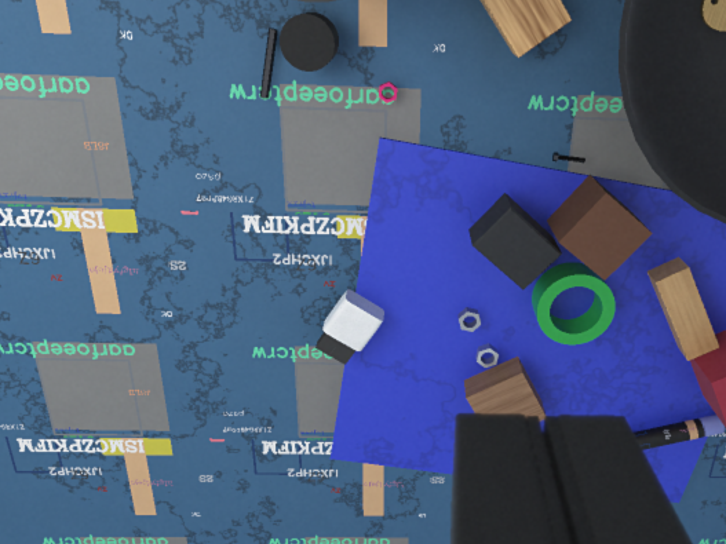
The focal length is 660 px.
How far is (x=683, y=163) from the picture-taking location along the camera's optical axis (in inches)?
12.96

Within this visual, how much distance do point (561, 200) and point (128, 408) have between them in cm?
31.2

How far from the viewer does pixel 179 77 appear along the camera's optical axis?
1.206 feet

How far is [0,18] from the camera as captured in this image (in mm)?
363

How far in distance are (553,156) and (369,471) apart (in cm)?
25.3

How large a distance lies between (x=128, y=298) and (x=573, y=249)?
27.0 cm

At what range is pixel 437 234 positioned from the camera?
0.389m

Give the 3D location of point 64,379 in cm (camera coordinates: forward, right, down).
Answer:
(45.2, -19.1, 7.0)

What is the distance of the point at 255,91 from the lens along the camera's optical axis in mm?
367

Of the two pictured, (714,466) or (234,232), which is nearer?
(234,232)

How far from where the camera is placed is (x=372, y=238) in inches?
15.49

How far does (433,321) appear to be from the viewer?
41.3 cm

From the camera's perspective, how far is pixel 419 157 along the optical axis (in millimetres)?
371

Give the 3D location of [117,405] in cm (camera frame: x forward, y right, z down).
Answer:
(45.8, -16.0, 8.8)

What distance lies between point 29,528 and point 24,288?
196mm
